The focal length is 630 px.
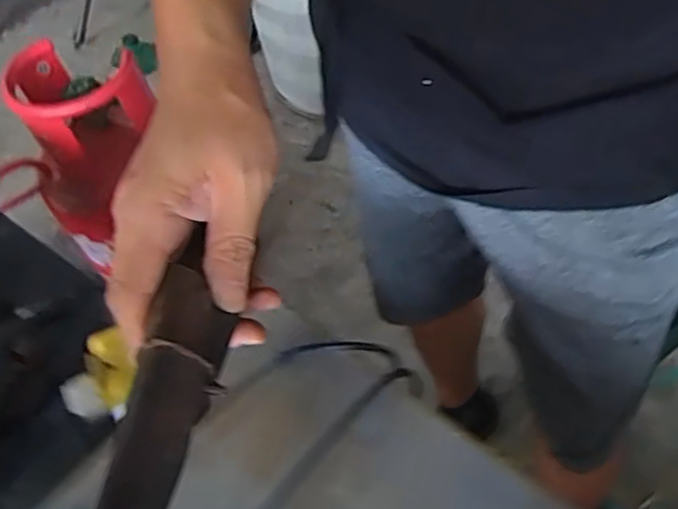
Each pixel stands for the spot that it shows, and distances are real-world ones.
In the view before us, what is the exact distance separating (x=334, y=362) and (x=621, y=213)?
25.1cm

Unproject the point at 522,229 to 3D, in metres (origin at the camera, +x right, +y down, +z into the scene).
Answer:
(0.160, -0.020, 0.528)

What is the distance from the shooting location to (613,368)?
1.834 ft

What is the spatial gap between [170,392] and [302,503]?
17.6 centimetres

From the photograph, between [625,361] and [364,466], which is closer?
[364,466]

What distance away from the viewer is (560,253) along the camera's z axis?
52.0 centimetres

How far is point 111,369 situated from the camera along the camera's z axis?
24.97 inches

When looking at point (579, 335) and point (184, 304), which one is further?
point (579, 335)

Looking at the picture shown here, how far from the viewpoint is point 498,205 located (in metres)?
0.512

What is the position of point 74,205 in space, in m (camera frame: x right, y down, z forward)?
(-0.427, -0.078, 1.108)

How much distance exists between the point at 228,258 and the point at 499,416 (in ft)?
3.082

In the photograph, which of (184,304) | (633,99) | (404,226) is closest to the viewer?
(184,304)

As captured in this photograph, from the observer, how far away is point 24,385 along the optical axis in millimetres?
661

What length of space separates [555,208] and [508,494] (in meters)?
0.220

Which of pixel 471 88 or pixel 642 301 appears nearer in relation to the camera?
pixel 471 88

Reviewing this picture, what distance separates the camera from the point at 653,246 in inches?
19.04

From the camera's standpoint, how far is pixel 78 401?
2.030 feet

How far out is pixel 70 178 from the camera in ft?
3.630

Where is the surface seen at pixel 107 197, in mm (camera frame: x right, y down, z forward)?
(-378, -92, 1119)

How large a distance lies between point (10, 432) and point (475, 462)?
0.465 meters

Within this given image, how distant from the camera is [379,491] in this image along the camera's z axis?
399 mm

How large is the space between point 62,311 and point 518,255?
1.605 ft

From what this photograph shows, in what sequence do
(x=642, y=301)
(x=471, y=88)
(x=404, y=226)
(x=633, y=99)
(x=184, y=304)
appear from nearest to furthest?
(x=184, y=304) → (x=633, y=99) → (x=471, y=88) → (x=642, y=301) → (x=404, y=226)
